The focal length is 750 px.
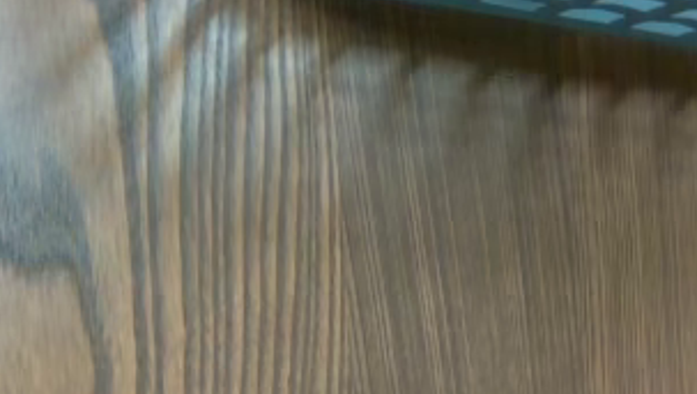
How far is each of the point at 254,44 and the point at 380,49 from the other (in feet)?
0.193

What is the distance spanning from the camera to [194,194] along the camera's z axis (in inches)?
12.40

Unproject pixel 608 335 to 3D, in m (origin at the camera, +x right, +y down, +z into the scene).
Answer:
(0.128, 0.069, 0.375)

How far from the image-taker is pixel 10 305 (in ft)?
0.938

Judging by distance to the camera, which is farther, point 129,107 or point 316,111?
point 316,111

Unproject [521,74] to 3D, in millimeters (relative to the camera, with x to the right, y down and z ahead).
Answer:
(82, -58, 373)

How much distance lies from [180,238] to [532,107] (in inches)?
7.13

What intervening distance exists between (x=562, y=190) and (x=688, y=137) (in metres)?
0.081

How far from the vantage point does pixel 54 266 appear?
293 millimetres

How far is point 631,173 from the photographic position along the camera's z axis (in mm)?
389

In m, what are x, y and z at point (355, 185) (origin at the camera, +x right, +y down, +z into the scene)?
(0.002, -0.005, 0.339)

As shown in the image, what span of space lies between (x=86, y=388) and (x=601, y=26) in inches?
10.49

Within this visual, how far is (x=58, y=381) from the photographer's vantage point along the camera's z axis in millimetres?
289

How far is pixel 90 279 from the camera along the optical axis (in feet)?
0.975

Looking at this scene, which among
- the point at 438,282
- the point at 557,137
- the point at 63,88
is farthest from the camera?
the point at 557,137

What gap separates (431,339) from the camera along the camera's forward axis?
1.128 feet

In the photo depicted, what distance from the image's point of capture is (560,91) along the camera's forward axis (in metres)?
0.379

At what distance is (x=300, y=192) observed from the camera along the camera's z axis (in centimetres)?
33.1

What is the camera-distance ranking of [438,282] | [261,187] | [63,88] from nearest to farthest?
[63,88] < [261,187] < [438,282]

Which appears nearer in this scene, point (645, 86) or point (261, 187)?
point (261, 187)

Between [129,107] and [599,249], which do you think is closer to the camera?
[129,107]

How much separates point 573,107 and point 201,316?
209 mm

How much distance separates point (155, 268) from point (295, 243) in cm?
6.2
